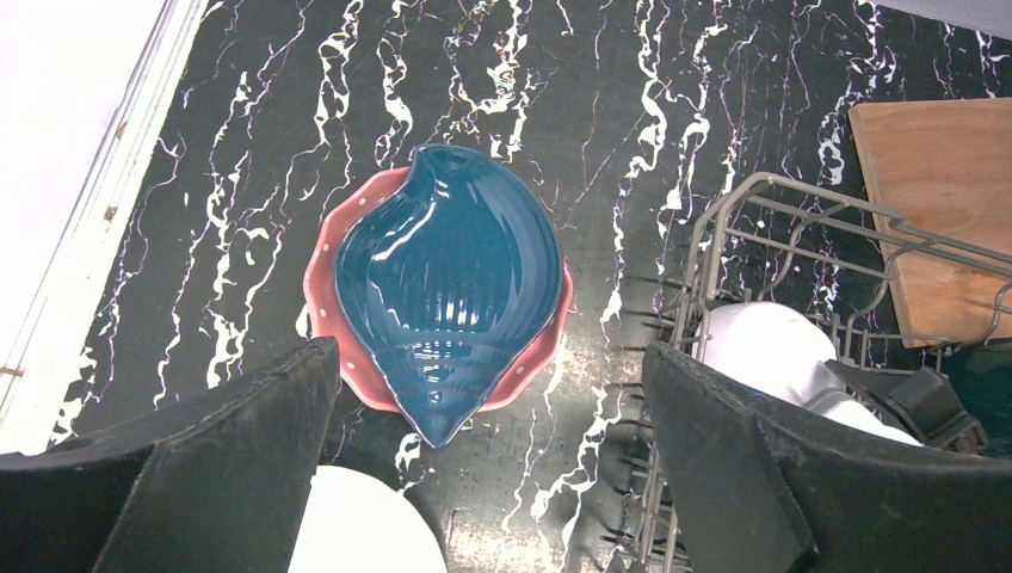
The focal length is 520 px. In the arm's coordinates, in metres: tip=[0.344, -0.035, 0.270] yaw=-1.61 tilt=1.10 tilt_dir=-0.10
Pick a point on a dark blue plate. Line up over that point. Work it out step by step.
Dark blue plate: at (448, 281)
Where the gripper would land: (457, 382)
Offset right in the picture ≈ -0.008 m
Offset up in the picture ≈ 0.070 m
Picture right, in the arm's axes = (cos(yaw), sin(yaw)) = (cos(-1.61), sin(-1.61)) = (-0.039, -0.999)
Picture up, in the arm's axes = (-sin(yaw), cos(yaw)) = (0.999, -0.039)
Move = offset right × picture right + offset up × picture up = -0.008 × (-0.039, -0.999) + 0.070 × (0.999, -0.039) = (0.070, 0.005) m
New position = tip + move = (0.344, -0.035) + (0.070, 0.005) = (0.414, -0.030) m
Distance to move = √(0.070² + 0.005²) = 0.070 m
Lined up before the move (within 0.02 m)? 0.070 ≥ 0.02, so no
